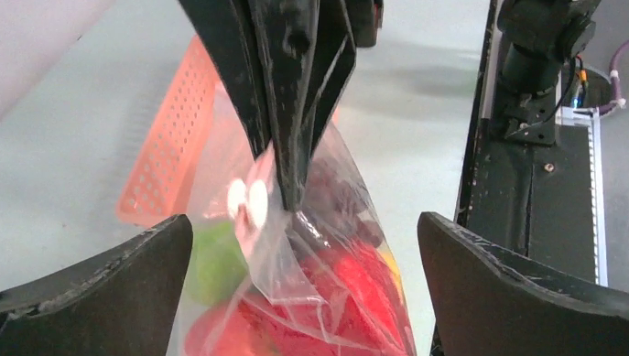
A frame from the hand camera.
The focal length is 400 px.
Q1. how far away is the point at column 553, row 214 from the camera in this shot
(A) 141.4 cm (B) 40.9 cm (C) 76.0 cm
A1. B

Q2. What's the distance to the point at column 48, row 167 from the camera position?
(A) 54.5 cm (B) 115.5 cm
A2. A

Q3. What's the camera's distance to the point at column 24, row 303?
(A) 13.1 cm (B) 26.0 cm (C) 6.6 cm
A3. C

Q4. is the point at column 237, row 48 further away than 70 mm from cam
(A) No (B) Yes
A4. B

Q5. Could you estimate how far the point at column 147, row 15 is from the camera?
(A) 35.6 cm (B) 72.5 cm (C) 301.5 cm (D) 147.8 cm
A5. B

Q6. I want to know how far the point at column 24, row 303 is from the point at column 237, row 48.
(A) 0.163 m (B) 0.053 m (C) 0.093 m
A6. C

